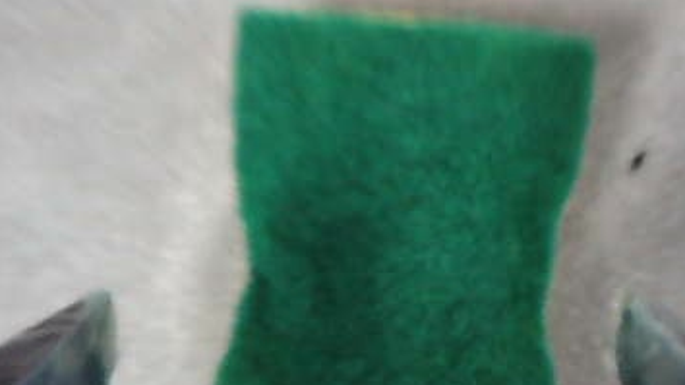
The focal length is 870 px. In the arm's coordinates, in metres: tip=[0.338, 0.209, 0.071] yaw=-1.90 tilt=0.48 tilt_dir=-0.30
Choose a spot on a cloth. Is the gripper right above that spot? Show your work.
Cloth: at (401, 333)
Spot straight below the gripper: (368, 302)
Offset right in the picture ≈ 0.006 m
Offset up in the picture ≈ -0.005 m
Picture right, in the arm's axes = (cos(yaw), sin(yaw)) = (cos(-1.90), sin(-1.90)) = (-0.323, -0.946)
Picture up, in the arm's axes = (-sin(yaw), cos(yaw)) = (0.946, -0.323)
Move = offset right × picture right + offset up × picture up = 0.006 × (-0.323, -0.946) + (-0.005) × (0.946, -0.323) = (-0.007, -0.004) m
Target = tip + move = (0.338, 0.209) + (-0.007, -0.004) = (0.331, 0.205) m
Distance to move = √((-0.007)² + (-0.004)²) = 0.008 m
Lined up (within 0.02 m)? 0.008 < 0.02, so yes
